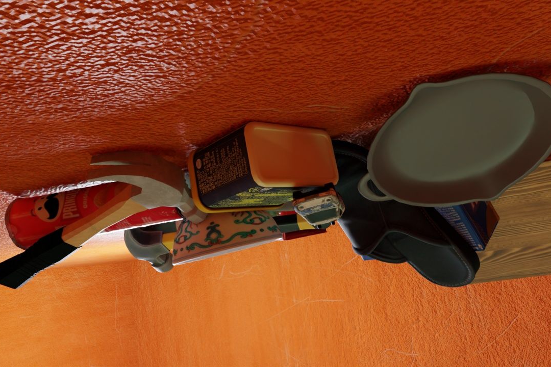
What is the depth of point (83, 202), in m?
0.596
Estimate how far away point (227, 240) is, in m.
0.570
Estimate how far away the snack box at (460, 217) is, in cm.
65.5
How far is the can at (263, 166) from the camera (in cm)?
52.6
